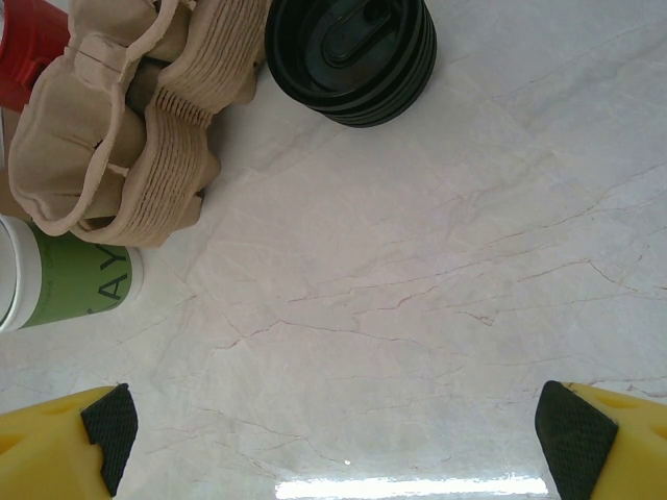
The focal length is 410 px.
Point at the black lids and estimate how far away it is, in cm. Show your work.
Location: (350, 51)
Edge pixels: (268, 63), (434, 63)
Apparent size = 434 - 268 = 166 px
Physical size ≈ 10.0 cm
Distance from the camera = focal length · physical size / apparent size = 410 · 10.0 / 166 = 24.7 cm
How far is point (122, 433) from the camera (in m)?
0.09
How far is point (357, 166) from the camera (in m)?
0.28
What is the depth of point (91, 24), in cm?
25.8
